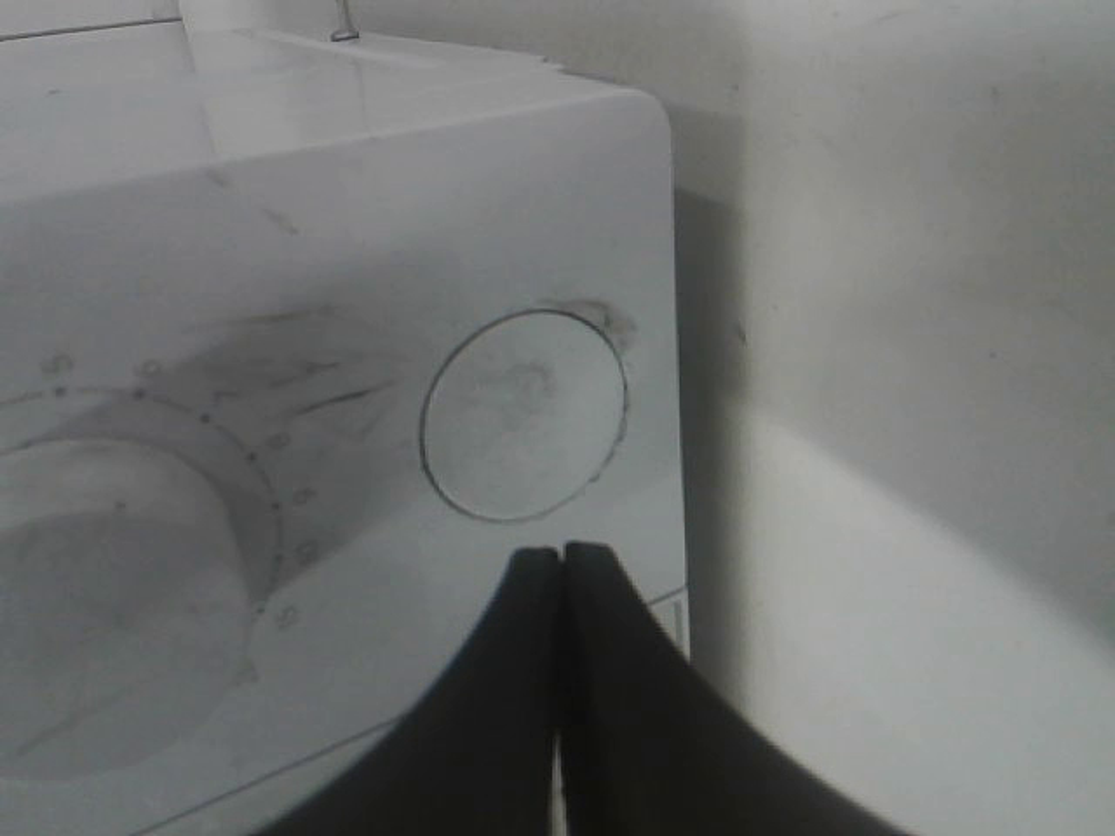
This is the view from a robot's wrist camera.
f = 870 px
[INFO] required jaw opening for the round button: 0.035m
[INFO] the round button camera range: 0.135m
